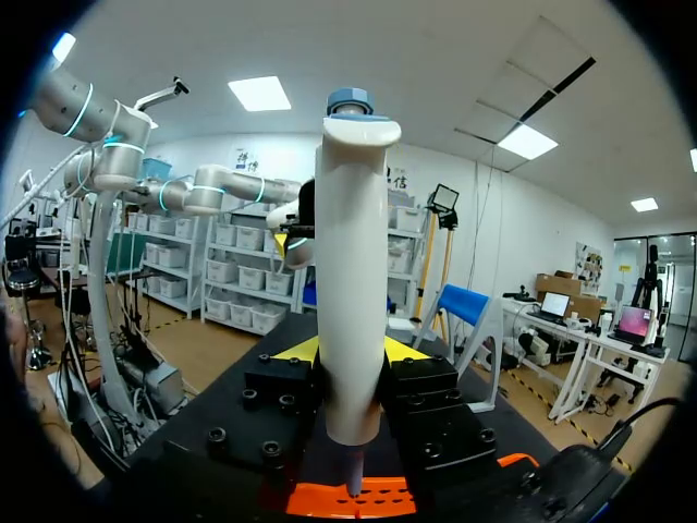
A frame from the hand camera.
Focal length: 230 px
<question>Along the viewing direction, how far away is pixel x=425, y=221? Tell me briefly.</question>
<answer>The depth is 2.24 m.</answer>
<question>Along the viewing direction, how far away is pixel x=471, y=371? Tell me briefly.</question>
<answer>The depth is 0.60 m.</answer>
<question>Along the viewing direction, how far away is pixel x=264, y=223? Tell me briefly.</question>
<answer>The depth is 2.70 m.</answer>
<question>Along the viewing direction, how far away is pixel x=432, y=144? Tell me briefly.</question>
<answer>The depth is 2.61 m.</answer>
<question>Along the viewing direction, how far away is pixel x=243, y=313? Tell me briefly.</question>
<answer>The depth is 2.20 m.</answer>
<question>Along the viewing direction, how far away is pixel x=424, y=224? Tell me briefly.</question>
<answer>The depth is 2.25 m.</answer>
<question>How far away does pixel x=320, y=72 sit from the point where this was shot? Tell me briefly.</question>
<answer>1.58 m.</answer>
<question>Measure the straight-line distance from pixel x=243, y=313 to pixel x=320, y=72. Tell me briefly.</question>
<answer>~2.51 m</answer>
